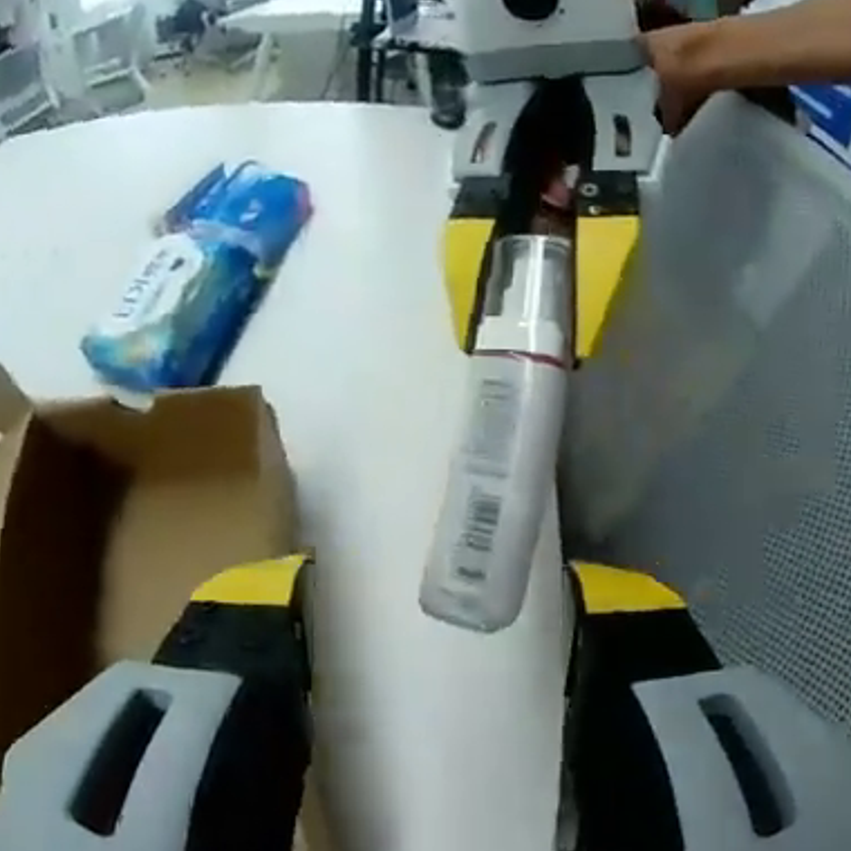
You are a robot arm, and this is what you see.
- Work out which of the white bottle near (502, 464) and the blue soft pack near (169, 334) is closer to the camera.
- the white bottle
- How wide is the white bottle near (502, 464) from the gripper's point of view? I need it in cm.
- 2.7 cm
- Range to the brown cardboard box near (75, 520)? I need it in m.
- 0.226 m
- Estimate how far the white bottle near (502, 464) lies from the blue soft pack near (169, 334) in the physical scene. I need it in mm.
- 268 mm
